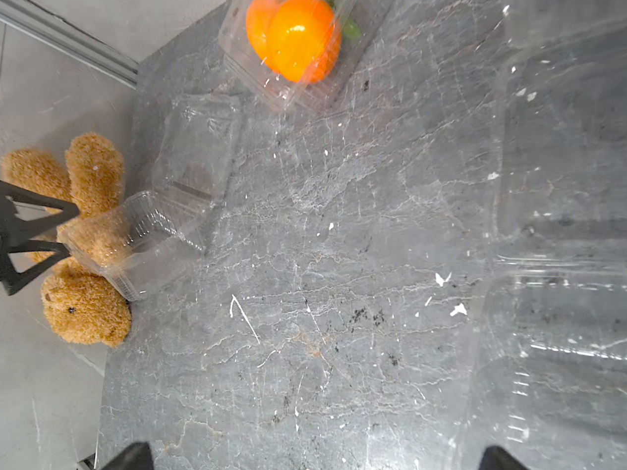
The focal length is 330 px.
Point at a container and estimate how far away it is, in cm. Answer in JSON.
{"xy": [140, 250], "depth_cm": 53.1}
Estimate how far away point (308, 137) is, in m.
0.338
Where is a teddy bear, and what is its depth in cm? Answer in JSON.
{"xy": [87, 314], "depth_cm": 50.0}
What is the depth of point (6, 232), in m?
0.312
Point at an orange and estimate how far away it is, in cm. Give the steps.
Pixel: (305, 29)
Edges: (267, 38), (340, 38)
Size in pixels = 340 - 267 = 73 px
Actual size ~ 6.2 cm
Depth = focal length * actual size / size in pixels = 330 * 6.2 / 73 = 28.0 cm
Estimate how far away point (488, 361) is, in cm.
22.3
